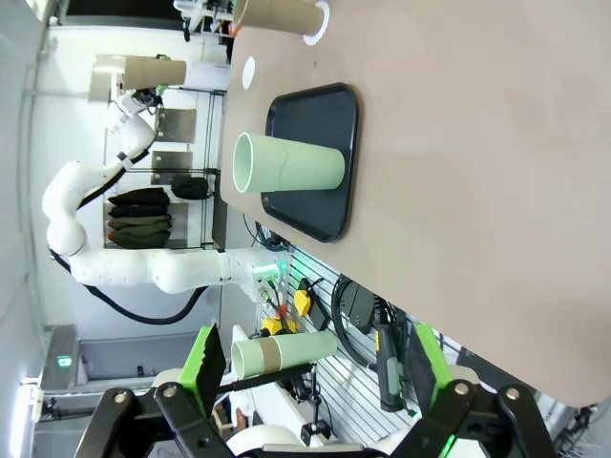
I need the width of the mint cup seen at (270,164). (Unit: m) 0.073
